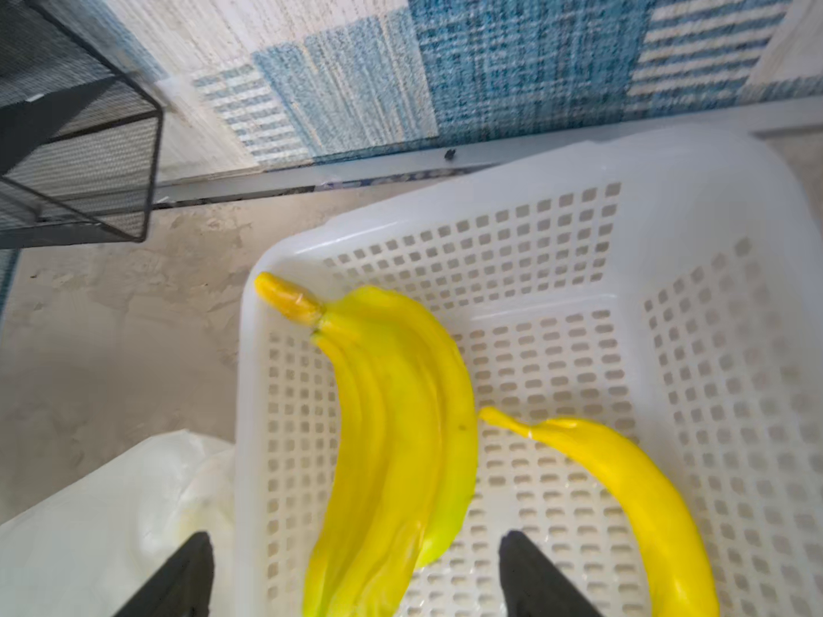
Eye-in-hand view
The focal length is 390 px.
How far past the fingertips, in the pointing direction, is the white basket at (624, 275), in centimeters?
Roughly 17.7 cm
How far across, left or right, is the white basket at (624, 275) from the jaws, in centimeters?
16.9 cm right
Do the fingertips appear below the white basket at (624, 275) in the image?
Yes
